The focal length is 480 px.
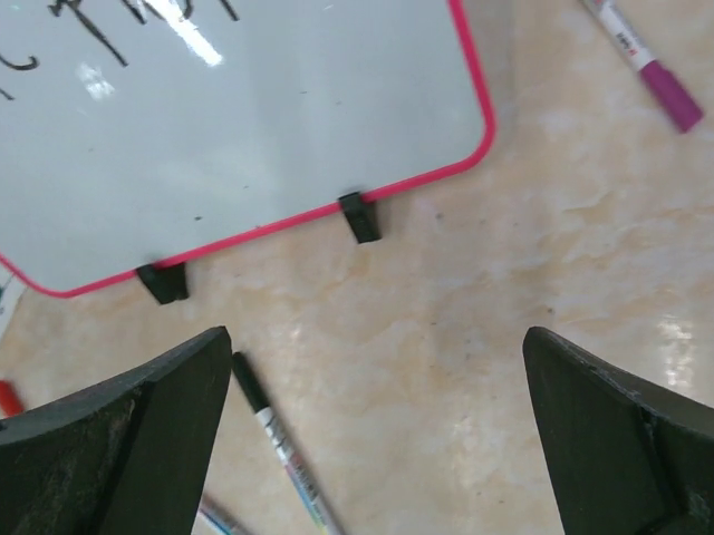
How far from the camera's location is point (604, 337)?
0.804 feet

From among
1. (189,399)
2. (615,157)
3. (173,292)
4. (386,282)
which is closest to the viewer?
(189,399)

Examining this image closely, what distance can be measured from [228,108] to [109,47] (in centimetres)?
6.1

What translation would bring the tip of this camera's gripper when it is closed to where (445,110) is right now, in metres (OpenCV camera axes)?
(0.038, -0.100, 0.091)

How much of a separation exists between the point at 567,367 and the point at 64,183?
0.308 meters

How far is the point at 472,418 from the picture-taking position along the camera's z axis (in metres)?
0.268

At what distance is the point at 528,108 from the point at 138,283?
0.983ft

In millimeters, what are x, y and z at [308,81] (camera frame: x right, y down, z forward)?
(-24, -92, 241)

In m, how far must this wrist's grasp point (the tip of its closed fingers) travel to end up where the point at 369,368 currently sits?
0.152

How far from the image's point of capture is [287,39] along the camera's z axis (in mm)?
229

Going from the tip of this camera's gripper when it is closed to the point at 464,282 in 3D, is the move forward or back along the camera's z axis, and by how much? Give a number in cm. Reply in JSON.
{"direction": "forward", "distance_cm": 12.8}

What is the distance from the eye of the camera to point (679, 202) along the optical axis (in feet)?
0.776

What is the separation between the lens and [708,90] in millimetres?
235

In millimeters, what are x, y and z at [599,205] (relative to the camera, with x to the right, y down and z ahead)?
(132, -34, 252)

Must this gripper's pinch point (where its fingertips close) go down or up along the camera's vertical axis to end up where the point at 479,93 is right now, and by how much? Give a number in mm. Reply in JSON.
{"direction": "up", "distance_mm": 107}

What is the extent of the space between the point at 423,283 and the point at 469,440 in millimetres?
93

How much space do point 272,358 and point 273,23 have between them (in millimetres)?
198

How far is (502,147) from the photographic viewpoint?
27.5 cm

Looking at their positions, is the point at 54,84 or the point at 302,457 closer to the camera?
the point at 54,84

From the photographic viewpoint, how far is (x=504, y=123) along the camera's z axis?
10.87 inches

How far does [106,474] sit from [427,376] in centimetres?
21.7

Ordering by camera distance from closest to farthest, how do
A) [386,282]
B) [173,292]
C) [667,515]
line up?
[667,515] < [386,282] < [173,292]

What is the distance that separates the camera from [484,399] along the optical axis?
26.6cm

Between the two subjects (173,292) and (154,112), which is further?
(173,292)

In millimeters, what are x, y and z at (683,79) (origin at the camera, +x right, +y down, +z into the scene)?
(172, -99, 241)

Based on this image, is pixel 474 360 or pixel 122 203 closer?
pixel 474 360

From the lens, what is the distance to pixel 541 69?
0.270 meters
